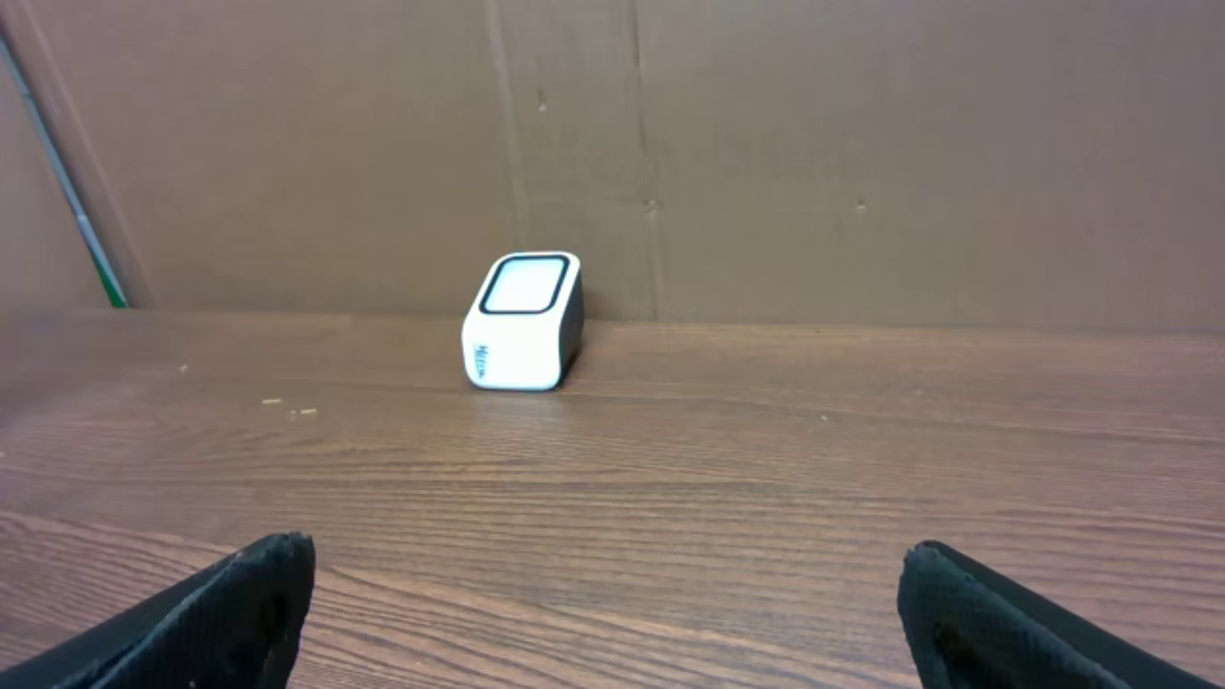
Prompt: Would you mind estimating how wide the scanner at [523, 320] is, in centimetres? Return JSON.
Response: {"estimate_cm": 10.8}

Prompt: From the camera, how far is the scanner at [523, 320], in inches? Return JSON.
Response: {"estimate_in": 20.9}

